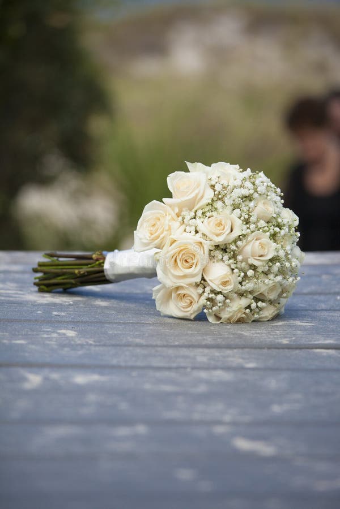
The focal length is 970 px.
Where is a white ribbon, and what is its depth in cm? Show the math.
Position in the image: (130, 264)
Opposite edges: (103, 267), (156, 262)
Apparent size = sqrt((156 - 103)^2 + (267 - 262)^2) = 53 px
Physical size ≈ 7.1 cm
Depth = focal length * physical size / apparent size = 970 * 7.1 / 53 = 129.9 cm
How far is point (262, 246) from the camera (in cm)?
117.4
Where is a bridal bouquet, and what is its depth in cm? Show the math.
Position in the image: (201, 248)
Opposite edges: (35, 271), (298, 234)
Apparent size = sqrt((298 - 35)^2 + (271 - 234)^2) = 266 px
Physical size ≈ 32.4 cm
Depth = focal length * physical size / apparent size = 970 * 32.4 / 266 = 118.2 cm
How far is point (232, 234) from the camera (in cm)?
115.8
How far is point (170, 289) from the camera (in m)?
1.198
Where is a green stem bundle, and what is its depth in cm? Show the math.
Position in the image: (69, 271)
Opposite edges: (34, 277), (103, 267)
Apparent size = sqrt((103 - 34)^2 + (277 - 267)^2) = 70 px
Physical size ≈ 9.8 cm
Depth = focal length * physical size / apparent size = 970 * 9.8 / 70 = 135.8 cm
